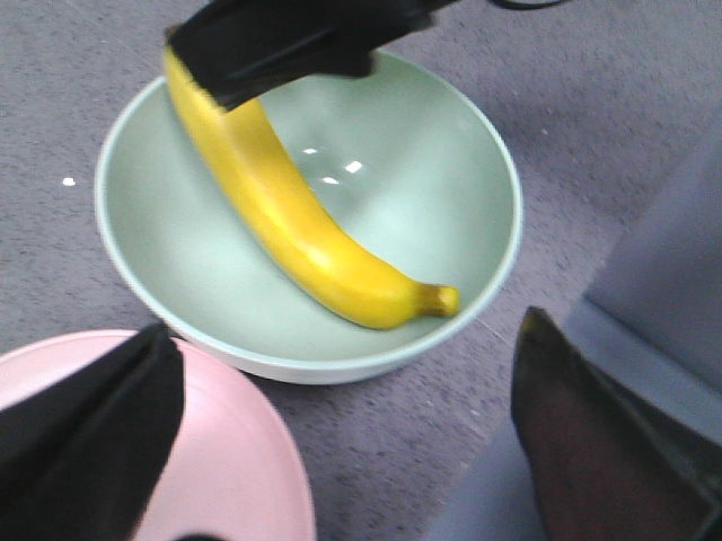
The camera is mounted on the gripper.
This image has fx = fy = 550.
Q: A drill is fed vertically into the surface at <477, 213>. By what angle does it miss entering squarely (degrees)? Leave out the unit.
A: 74
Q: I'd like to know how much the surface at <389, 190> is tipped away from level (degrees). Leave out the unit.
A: 46
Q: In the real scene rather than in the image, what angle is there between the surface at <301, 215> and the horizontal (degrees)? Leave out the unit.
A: 22
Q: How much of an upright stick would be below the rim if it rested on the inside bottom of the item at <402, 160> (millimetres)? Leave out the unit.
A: 87
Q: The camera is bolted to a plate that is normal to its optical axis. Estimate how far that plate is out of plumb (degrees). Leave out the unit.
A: 58
